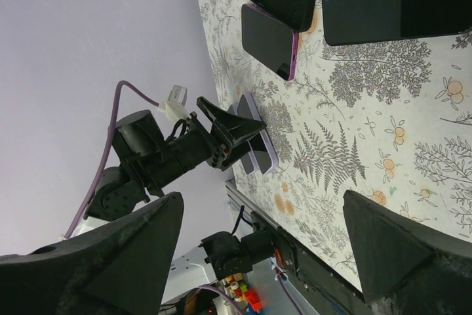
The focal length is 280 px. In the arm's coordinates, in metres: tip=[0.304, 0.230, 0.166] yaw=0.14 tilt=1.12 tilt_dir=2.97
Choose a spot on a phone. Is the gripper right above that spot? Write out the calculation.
Phone: at (270, 39)
Going straight down, the gripper lands at: (455, 128)
Gap right in the image ≈ -0.266 m
Gap up in the image ≈ 0.017 m
Image right, in the arm's axes = (cos(yaw), sin(yaw)) = (cos(0.14), sin(0.14)) = (0.990, 0.140)
Image up, in the arm's axes = (-sin(yaw), cos(yaw)) = (-0.140, 0.990)
Move = gap right × image right + gap up × image up = -0.266 × (0.990, 0.140) + 0.017 × (-0.140, 0.990) = (-0.266, -0.020) m
Goal = tip + move = (0.304, 0.230) + (-0.266, -0.020) = (0.038, 0.210) m
Length of the move = √((-0.266)² + (-0.020)²) = 0.267 m
Lined up (within 0.02 m)? 0.267 ≥ 0.02, so no
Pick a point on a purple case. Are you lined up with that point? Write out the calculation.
Purple case: at (293, 70)
Going straight down, the gripper lands at: (455, 128)
Gap right in the image ≈ -0.216 m
Gap up in the image ≈ -0.013 m (measured parallel to the ground, though from here the point appears above the landing spot)
Image right, in the arm's axes = (cos(yaw), sin(yaw)) = (cos(0.14), sin(0.14)) = (0.990, 0.140)
Image up, in the arm's axes = (-sin(yaw), cos(yaw)) = (-0.140, 0.990)
Move = gap right × image right + gap up × image up = -0.216 × (0.990, 0.140) + (-0.013) × (-0.140, 0.990) = (-0.212, -0.043) m
Goal = tip + move = (0.304, 0.230) + (-0.212, -0.043) = (0.092, 0.187) m
Length of the move = √((-0.212)² + (-0.043)²) = 0.216 m
Lined up (within 0.02 m)? 0.216 ≥ 0.02, so no
